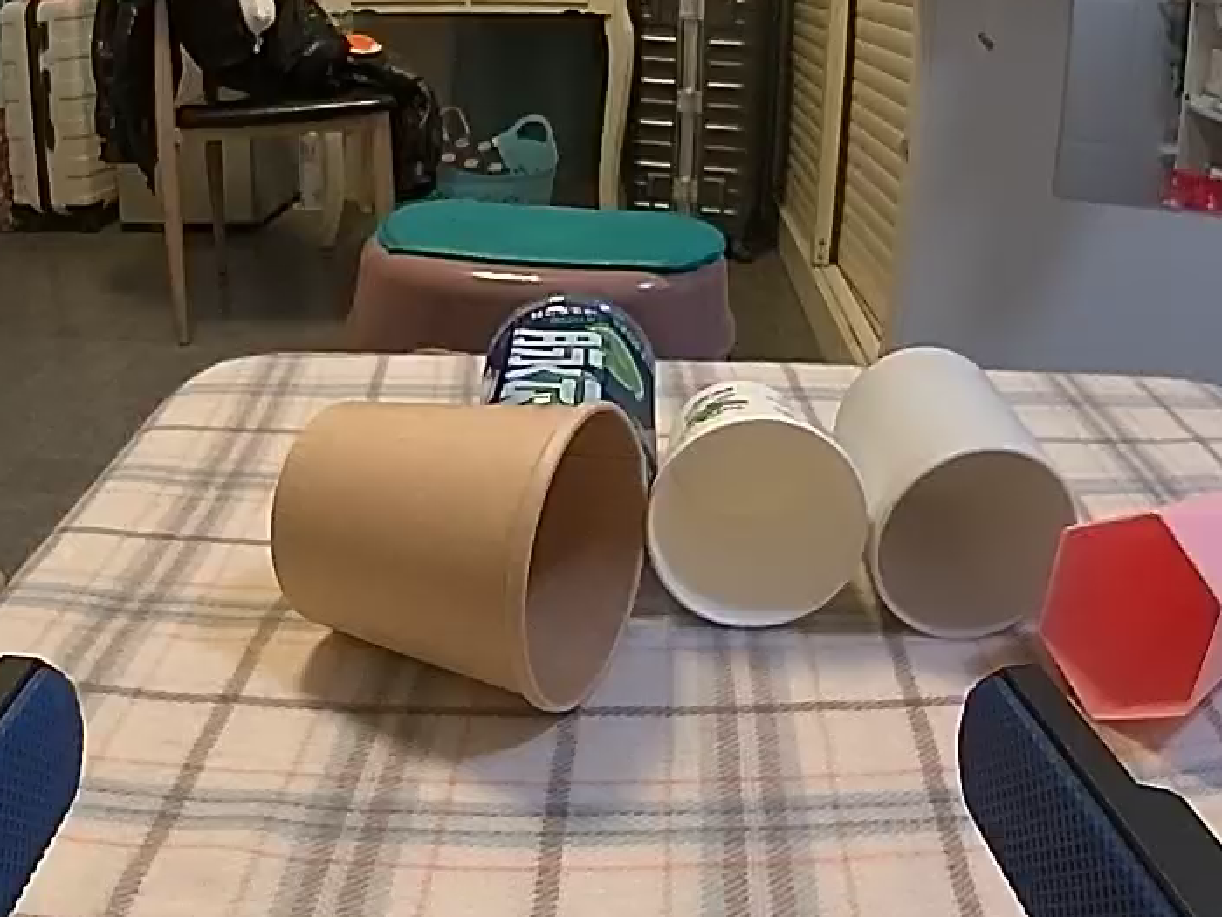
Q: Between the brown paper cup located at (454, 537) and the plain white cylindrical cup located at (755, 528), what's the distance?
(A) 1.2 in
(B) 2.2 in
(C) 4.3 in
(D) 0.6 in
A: C
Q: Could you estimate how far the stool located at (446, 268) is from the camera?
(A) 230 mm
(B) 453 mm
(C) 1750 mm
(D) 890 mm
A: D
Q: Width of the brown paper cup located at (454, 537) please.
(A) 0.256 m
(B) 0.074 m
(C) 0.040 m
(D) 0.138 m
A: B
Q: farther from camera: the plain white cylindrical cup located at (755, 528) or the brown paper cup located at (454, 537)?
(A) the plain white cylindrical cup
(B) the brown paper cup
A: A
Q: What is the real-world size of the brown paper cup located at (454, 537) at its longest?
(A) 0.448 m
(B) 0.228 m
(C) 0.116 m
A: C
